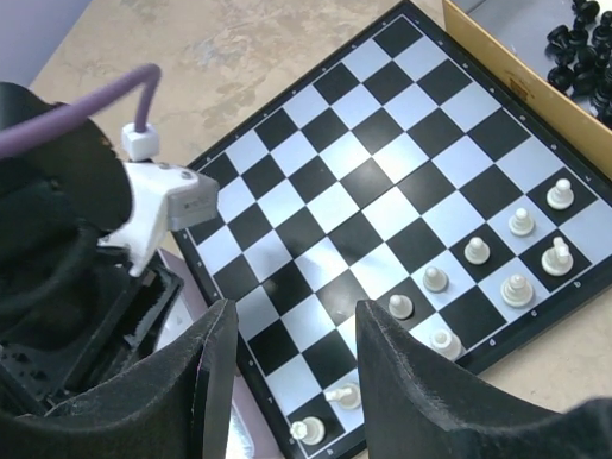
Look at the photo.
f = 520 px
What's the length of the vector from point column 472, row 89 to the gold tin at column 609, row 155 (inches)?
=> 4.3 in
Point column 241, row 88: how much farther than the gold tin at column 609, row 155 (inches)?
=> 6.7 in
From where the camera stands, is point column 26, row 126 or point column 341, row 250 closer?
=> point column 26, row 126
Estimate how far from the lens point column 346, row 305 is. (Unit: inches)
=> 14.4 in
